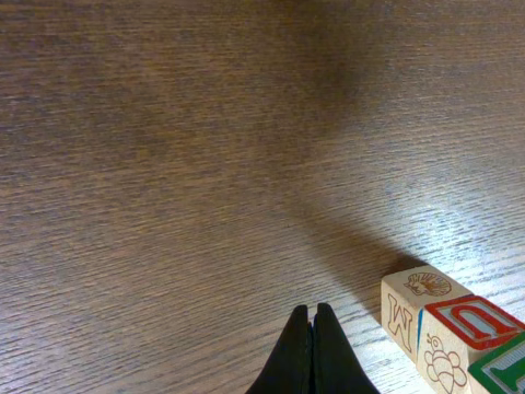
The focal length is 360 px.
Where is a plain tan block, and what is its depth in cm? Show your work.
Position in the image: (418, 286)
Edges: (388, 334), (439, 271)
Apparent size = √((439 - 388)² + (334 - 271)²) = 81 px
Actual size ≈ 3.9 cm
Depth = focal length × actual size / apparent size = 360 × 3.9 / 81 = 17.3 cm
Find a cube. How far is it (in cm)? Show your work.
Position in the image: (469, 326)
Edges: (424, 308), (479, 357)
Apparent size = √((479 - 424)² + (357 - 308)²) = 74 px
Actual size ≈ 2.7 cm
Depth = focal length × actual size / apparent size = 360 × 2.7 / 74 = 13.1 cm
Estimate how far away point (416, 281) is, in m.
0.163
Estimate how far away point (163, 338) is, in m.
0.143
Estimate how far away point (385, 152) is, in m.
0.156
